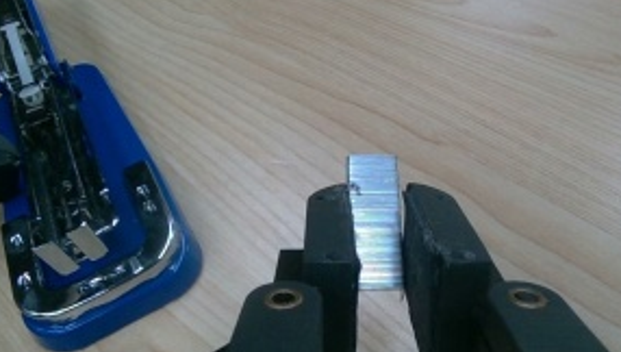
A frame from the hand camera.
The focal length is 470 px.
depth at pixel 146,264:
15.2 cm.
depth at pixel 467,68:
21.8 cm.
depth at pixel 563,200:
16.7 cm.
